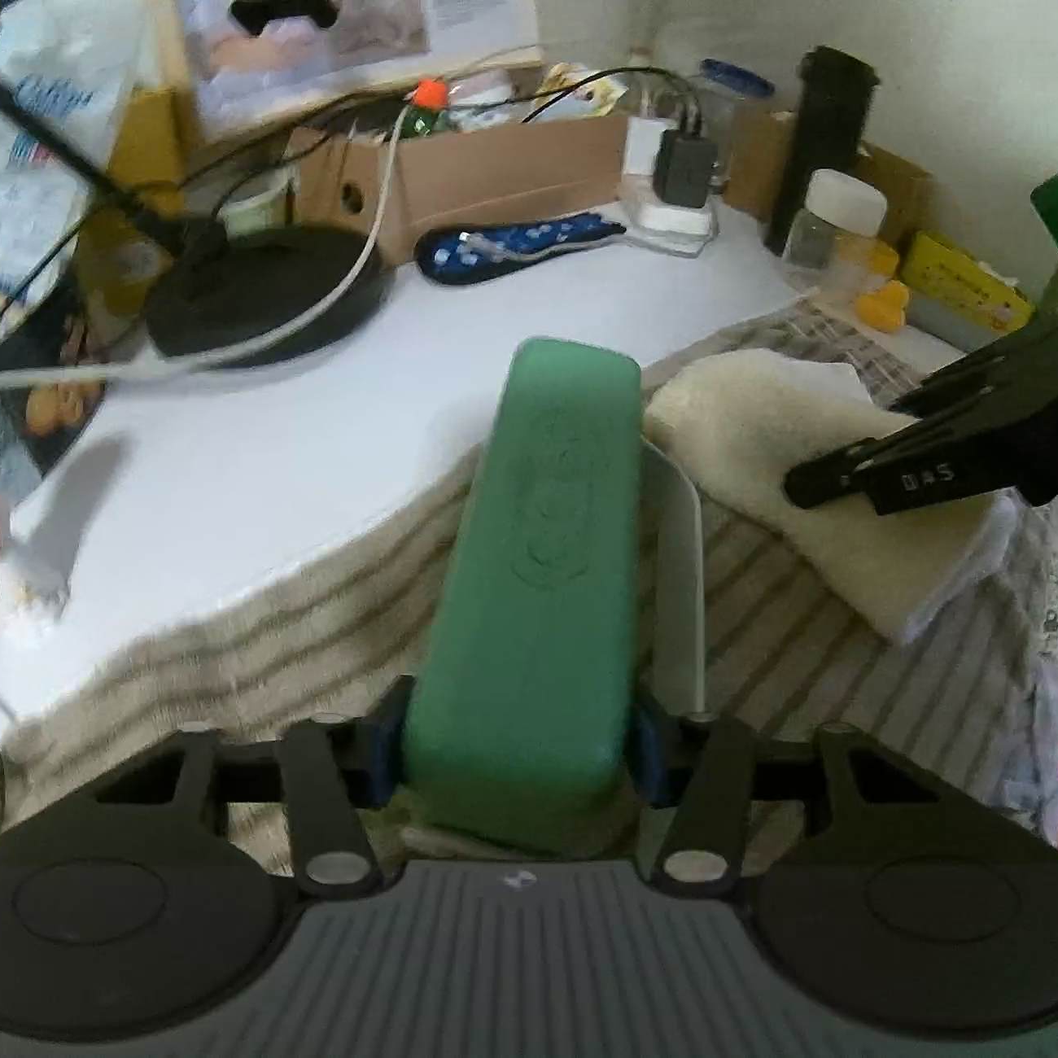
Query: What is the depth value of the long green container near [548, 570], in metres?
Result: 0.141 m.
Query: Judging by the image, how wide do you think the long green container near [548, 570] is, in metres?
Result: 0.045 m.
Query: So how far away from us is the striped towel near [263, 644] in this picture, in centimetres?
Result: 20.9 cm.
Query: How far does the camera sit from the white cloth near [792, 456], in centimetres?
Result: 23.8 cm.
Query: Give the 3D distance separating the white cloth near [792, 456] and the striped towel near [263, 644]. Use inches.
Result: 8.8 in.
